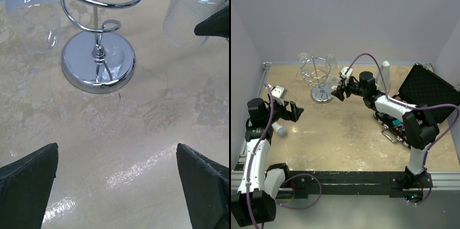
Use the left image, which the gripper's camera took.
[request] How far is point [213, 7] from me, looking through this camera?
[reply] 22.5 cm or so.
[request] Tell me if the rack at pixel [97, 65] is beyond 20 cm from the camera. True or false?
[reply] true
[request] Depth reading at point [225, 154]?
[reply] Looks like 36.4 cm.
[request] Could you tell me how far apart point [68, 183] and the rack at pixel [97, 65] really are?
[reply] Around 21.6 cm, point to point.
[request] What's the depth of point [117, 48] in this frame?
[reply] It's roughly 41.6 cm from the lens.
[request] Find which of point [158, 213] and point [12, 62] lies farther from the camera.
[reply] Point [12, 62], I'd say.
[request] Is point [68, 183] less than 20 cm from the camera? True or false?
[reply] false
